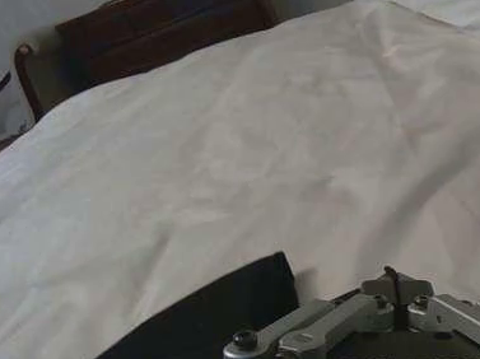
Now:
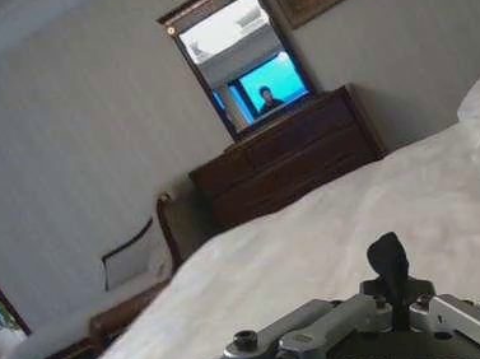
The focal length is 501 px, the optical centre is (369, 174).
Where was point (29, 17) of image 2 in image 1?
out of view
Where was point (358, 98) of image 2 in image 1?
out of view
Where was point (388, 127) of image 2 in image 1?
[285, 3]
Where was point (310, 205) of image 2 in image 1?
[191, 62]
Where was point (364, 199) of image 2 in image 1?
[247, 56]
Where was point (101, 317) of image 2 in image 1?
out of view
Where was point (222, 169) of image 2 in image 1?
[96, 28]
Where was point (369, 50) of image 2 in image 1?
out of view
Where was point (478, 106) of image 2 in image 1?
out of view
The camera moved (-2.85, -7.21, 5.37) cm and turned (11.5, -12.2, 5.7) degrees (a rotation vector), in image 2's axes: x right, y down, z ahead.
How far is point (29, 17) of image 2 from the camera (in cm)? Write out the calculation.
In image 1: out of view, so can't triangulate
Depth by eye ≈ 346.8 cm
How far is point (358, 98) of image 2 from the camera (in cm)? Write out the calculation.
In image 1: out of view, so can't triangulate
Depth by eye ≈ 352.9 cm
